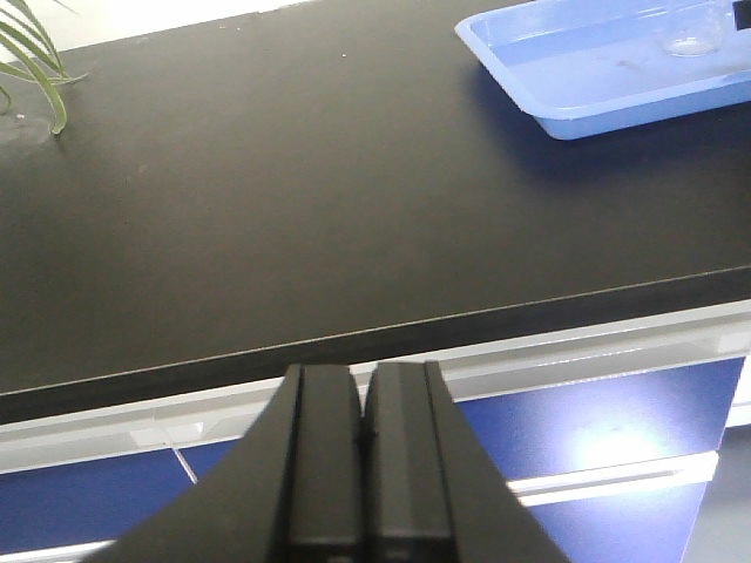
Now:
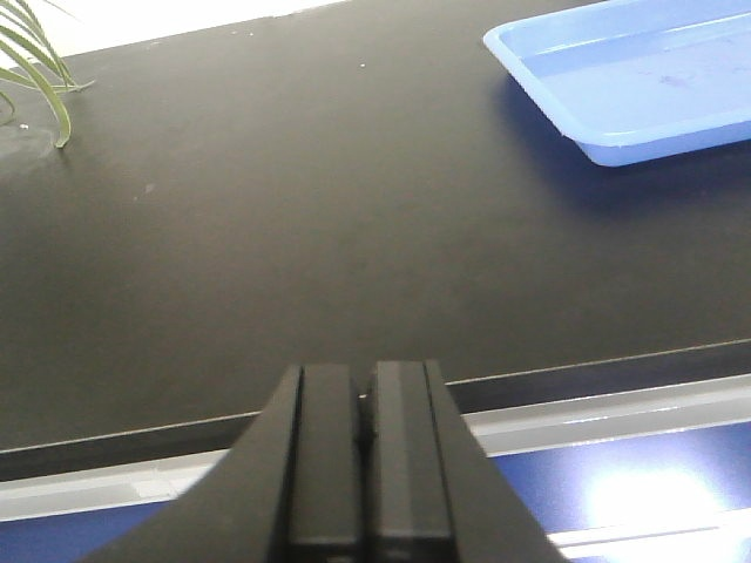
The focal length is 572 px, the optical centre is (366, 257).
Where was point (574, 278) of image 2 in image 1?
[528, 233]
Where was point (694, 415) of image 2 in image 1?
[639, 359]
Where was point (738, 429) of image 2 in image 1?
[682, 373]
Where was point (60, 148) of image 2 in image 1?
[56, 134]
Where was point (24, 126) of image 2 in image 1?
[20, 116]
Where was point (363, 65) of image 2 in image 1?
[344, 55]
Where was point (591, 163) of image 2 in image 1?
[548, 137]
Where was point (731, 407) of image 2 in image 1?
[673, 351]
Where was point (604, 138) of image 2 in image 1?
[558, 112]
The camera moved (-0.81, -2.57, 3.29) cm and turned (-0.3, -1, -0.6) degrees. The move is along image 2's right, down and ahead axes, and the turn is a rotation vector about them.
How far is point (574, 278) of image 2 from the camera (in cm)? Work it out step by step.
Same point in image 1: (528, 233)
Lens distortion: small
With the camera's turn undone = (528, 233) rotated by (0.3, 1, 0.6) degrees = (539, 232)
Parallax in y = 232 - 278 = -46 px
Pixels from centre = 232 - 257 = -25 px
Depth = (focal length × move down - pixels from centre × move ahead) / parallax = (572 × (-2.57) - (-25) × 3.29) / (-46) = (-1470.04 - (-82.25)) / (-46) = -1387.79 / (-46) = 30.2 cm
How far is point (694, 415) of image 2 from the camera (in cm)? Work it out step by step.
Same point in image 1: (639, 359)
Lens distortion: small
With the camera's turn undone = (639, 359) rotated by (0.3, 1, 0.6) degrees = (650, 360)
Parallax in y = 360 - 415 = -55 px
Pixels from centre = 360 - 257 = 103 px
Depth = (focal length × move down - pixels from centre × move ahead) / parallax = (572 × (-2.57) - 103 × 3.29) / (-55) = (-1470.04 - 338.87) / (-55) = -1808.91 / (-55) = 32.9 cm
